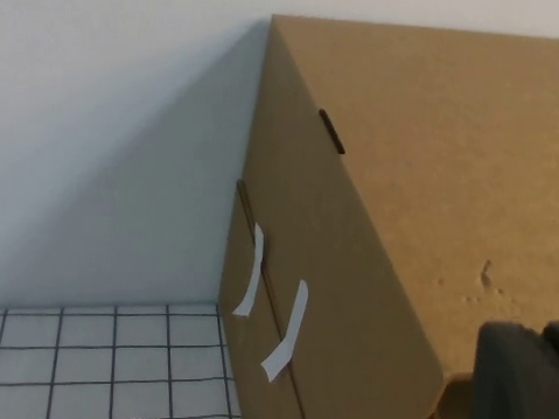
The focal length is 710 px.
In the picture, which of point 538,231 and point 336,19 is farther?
point 336,19

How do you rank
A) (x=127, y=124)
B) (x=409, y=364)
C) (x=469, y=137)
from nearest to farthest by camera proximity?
(x=409, y=364), (x=469, y=137), (x=127, y=124)

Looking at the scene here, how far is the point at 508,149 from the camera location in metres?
0.417

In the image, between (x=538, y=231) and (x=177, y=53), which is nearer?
(x=538, y=231)

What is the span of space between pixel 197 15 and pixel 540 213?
28.0cm

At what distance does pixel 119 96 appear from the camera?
0.545m

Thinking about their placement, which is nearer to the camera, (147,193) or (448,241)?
(448,241)

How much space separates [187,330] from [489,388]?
0.576m

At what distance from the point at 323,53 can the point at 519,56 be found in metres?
0.159

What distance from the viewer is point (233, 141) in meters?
0.586

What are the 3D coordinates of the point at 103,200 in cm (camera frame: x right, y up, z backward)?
(-15.0, 0.8, -60.2)

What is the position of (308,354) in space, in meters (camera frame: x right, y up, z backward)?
(0.017, -0.084, -0.409)

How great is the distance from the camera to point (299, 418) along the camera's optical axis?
426 mm

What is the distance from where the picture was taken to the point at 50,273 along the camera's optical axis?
63.6 centimetres

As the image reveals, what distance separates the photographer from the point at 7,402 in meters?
0.572

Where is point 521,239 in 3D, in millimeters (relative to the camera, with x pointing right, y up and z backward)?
(115, -15, -342)

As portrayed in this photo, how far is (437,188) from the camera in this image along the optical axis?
369 millimetres

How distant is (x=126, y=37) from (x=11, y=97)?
99 mm

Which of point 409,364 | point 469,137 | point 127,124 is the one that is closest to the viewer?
point 409,364

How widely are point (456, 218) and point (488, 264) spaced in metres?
0.034

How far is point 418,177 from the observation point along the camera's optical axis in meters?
0.375

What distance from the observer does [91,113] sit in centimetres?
55.1

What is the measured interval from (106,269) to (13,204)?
0.102 m
